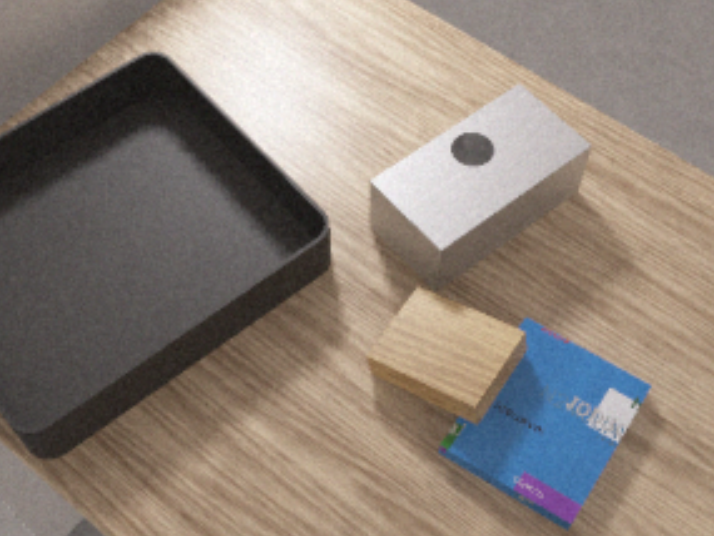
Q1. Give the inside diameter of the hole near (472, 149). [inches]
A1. 1.3 in

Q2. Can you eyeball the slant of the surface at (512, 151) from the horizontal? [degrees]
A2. 0°

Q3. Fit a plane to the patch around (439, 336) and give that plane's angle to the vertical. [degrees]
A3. 79°

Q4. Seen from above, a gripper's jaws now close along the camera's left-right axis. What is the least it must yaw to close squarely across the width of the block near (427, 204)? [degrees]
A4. 52°

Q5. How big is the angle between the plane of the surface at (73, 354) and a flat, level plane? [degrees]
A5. 0°

